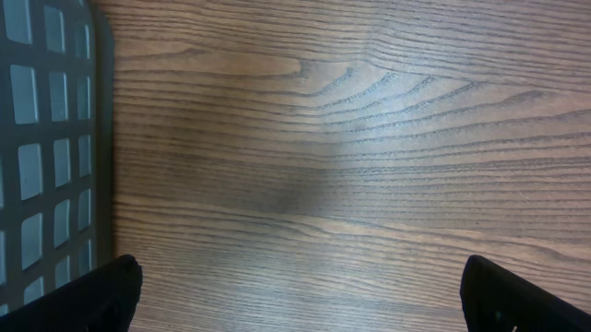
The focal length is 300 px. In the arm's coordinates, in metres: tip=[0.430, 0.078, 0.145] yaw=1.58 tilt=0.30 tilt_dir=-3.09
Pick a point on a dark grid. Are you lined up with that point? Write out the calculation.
Dark grid: at (31, 55)
Where the gripper would land: (297, 178)
Gap right in the image: about -0.124 m
Gap up in the image: about 0.076 m
Image right, in the arm's axes = (cos(yaw), sin(yaw)) = (cos(1.58), sin(1.58)) = (-0.009, 1.000)
Image up, in the arm's axes = (-sin(yaw), cos(yaw)) = (-1.000, -0.009)
Move = gap right * image right + gap up * image up = -0.124 * (-0.009, 1.000) + 0.076 * (-1.000, -0.009) = (-0.075, -0.125) m
Goal = tip + move = (0.430, 0.078) + (-0.075, -0.125) = (0.355, -0.047) m
Distance to move = sqrt((-0.075)^2 + (-0.125)^2) = 0.146 m
Lined up (within 0.02 m)? 0.146 >= 0.02, so no
